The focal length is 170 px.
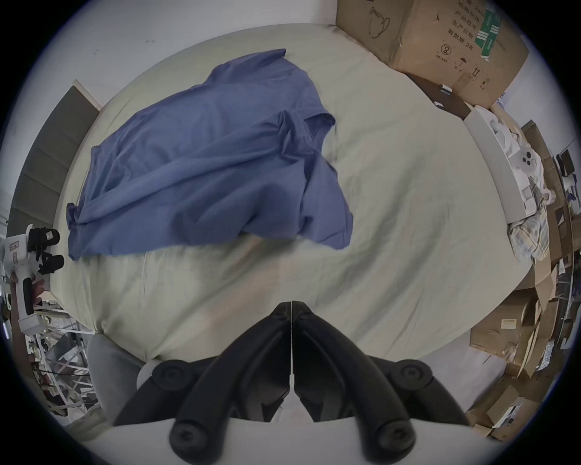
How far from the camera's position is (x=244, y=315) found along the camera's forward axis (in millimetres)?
162

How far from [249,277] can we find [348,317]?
0.110 meters

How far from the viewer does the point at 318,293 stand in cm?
16.4

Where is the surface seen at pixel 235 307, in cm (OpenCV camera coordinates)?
(-5.7, 7.8, 16.4)

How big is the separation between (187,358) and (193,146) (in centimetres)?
28.9

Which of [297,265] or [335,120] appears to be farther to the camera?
[335,120]

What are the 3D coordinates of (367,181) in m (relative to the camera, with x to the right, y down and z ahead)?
(0.093, -0.062, 0.187)

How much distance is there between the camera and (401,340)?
14.7 centimetres

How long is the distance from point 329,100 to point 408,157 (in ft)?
0.503

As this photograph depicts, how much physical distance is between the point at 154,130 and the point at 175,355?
14.91 inches

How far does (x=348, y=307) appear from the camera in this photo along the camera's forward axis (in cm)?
15.9

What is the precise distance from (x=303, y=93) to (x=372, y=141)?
0.131m

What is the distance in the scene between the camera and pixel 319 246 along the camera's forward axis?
0.173 meters

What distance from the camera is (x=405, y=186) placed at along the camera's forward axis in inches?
7.27

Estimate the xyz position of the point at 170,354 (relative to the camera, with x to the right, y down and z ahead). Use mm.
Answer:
(-159, 161, 153)

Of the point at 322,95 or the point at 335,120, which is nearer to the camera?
the point at 335,120

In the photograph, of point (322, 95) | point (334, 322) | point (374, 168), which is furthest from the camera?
point (322, 95)

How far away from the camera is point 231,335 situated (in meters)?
0.158

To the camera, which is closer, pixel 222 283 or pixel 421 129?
pixel 222 283

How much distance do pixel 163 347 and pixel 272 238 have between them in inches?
8.50

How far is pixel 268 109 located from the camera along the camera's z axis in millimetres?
208

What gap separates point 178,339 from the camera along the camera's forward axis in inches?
6.19

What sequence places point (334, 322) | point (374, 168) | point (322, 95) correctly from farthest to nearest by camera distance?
1. point (322, 95)
2. point (374, 168)
3. point (334, 322)
